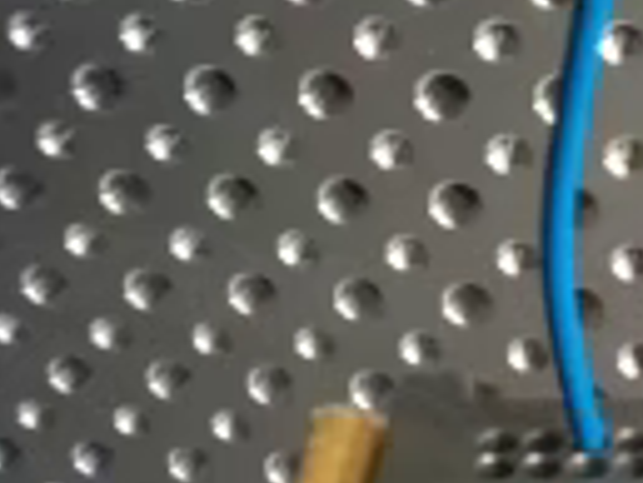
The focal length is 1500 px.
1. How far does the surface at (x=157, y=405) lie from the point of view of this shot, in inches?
11.7
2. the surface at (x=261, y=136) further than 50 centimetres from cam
No.
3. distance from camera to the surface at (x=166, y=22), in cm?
25.4
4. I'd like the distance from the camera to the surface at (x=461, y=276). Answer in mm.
259
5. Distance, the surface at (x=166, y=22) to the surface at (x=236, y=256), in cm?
4.4
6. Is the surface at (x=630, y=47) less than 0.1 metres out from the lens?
No.
